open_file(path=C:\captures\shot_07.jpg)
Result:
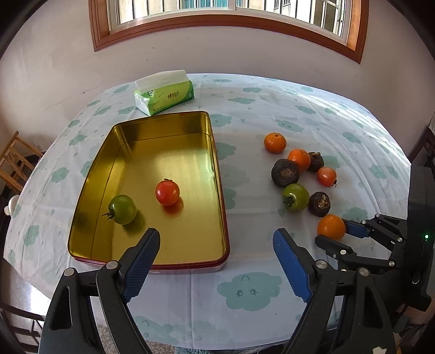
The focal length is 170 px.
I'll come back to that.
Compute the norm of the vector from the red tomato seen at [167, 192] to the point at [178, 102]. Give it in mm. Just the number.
286
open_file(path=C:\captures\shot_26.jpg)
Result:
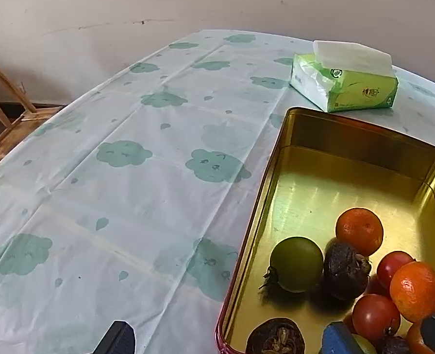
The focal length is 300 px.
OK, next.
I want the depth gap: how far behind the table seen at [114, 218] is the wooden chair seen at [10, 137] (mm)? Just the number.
800
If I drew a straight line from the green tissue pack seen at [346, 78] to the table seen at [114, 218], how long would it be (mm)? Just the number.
320
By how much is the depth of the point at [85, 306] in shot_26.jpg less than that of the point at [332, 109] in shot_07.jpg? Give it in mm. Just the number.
241
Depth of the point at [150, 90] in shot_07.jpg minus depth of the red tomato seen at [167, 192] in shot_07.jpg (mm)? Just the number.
122
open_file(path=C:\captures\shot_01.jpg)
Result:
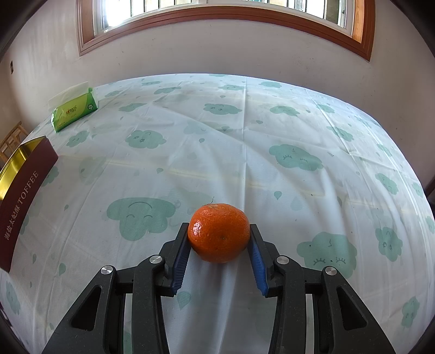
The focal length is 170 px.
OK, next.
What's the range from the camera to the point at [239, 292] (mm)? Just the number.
98
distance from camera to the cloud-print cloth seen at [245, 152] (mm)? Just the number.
189
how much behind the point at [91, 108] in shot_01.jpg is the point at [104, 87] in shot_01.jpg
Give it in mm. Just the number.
160
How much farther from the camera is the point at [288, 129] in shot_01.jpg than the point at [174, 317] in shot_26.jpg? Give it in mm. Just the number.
50
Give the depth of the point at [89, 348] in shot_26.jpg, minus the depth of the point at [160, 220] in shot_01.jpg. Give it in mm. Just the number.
29
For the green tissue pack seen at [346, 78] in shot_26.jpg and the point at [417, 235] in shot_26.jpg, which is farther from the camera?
green tissue pack seen at [346, 78] in shot_26.jpg
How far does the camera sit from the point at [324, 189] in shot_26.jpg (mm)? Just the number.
264
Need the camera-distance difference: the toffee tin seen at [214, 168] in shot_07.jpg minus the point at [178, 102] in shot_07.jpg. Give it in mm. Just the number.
-187
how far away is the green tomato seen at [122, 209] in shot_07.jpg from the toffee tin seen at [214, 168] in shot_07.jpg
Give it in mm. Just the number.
119
